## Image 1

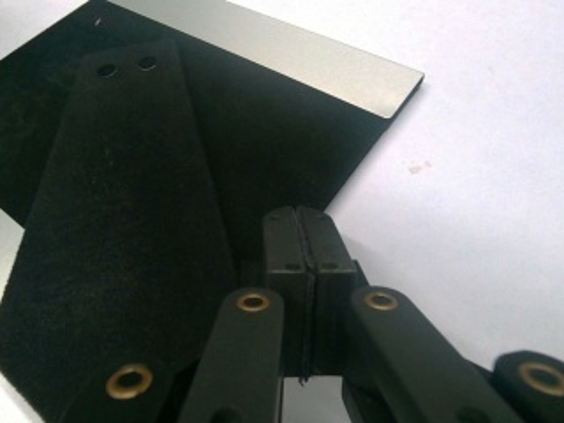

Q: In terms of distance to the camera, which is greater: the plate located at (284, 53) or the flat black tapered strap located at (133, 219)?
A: It's the plate.
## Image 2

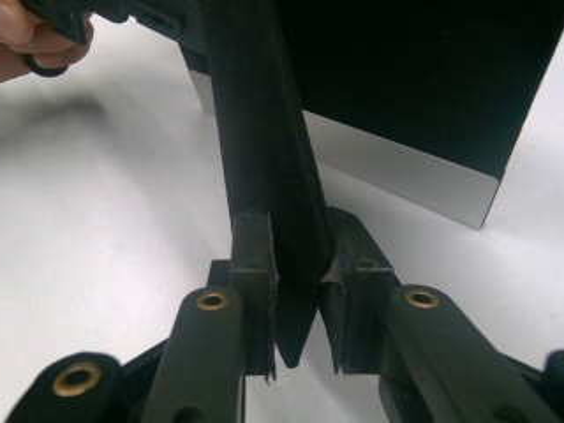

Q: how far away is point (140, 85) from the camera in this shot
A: That's 9.9 in.
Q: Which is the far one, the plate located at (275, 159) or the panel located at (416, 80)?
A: Probably the panel.
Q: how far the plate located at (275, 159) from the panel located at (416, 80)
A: Straight line: 2.4 in.
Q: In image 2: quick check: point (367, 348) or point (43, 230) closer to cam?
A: That's point (367, 348).
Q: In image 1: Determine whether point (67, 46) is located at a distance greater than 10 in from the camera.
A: no
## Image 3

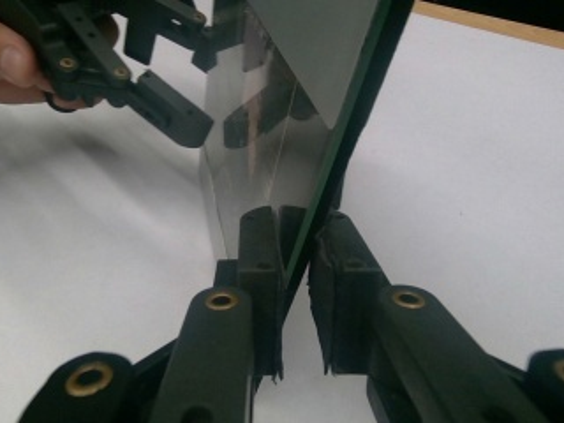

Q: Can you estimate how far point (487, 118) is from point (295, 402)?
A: Looks like 9.8 in.
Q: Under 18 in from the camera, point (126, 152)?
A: yes
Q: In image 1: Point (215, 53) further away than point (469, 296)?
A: yes
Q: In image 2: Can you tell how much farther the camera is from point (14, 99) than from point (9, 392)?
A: Point (14, 99) is 5.2 in farther back.
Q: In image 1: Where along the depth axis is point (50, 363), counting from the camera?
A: It's about 3.0 in away.
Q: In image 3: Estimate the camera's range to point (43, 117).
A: The camera is 12.3 in from point (43, 117).
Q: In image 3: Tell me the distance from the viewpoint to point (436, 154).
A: It's roughly 10.4 in from the lens.
